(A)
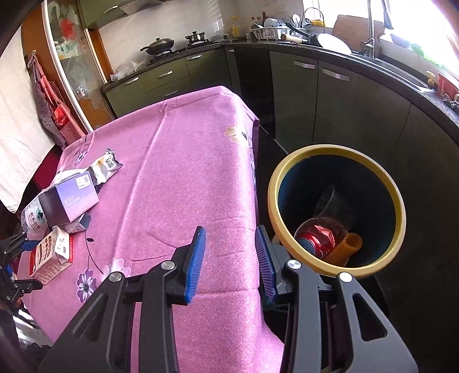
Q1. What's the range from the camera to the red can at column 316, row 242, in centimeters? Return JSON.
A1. {"result_cm": 27.3}

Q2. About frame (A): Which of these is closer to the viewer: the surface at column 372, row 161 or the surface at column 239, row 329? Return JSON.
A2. {"result": "surface at column 239, row 329"}

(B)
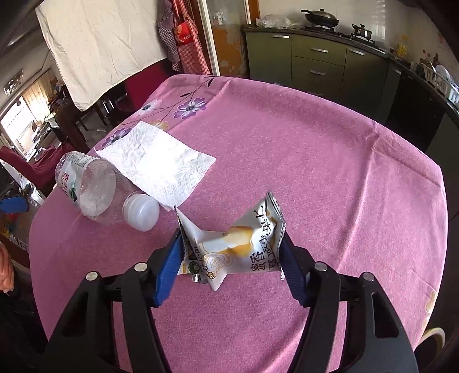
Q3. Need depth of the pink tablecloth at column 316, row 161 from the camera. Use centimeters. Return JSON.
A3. {"result_cm": 17.7}

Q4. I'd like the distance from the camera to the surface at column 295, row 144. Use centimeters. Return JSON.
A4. {"result_cm": 19.5}

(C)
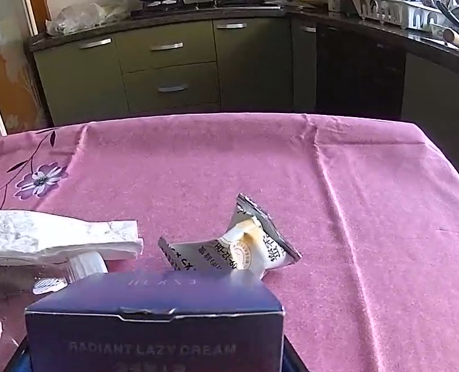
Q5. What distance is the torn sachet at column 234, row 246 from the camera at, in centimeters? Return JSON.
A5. {"result_cm": 19.1}

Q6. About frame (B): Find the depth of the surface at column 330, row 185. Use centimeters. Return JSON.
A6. {"result_cm": 15.7}

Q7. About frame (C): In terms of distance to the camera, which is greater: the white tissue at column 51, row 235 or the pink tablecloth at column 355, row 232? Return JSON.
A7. {"result": "pink tablecloth"}

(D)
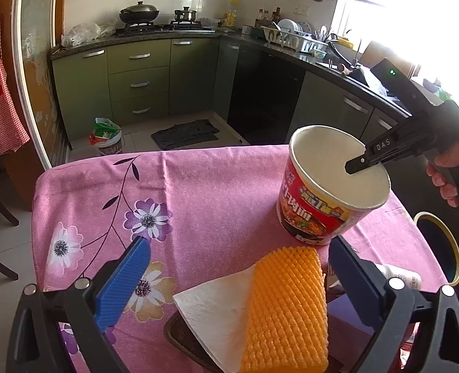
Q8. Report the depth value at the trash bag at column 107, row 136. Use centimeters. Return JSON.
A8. {"result_cm": 120.3}

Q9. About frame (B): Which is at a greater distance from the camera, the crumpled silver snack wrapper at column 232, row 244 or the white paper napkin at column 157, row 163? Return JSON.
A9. {"result": "white paper napkin"}

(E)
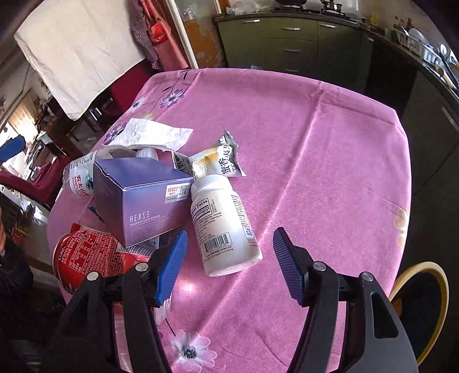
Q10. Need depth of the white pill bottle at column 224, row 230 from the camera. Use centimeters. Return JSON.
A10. {"result_cm": 12.5}

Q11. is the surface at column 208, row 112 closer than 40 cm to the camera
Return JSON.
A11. {"result": true}

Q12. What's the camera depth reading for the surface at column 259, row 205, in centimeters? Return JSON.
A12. {"result_cm": 17.8}

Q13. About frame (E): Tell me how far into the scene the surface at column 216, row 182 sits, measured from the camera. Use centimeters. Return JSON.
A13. {"result_cm": 15.2}

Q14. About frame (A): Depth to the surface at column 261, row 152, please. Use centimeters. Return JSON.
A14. {"result_cm": 124.8}

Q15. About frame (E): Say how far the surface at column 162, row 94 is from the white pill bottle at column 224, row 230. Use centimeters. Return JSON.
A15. {"result_cm": 39.0}

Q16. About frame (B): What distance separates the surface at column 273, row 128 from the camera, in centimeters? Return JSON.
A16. {"result_cm": 21.8}

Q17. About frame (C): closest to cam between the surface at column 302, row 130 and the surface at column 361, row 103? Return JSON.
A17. {"result": "surface at column 302, row 130"}

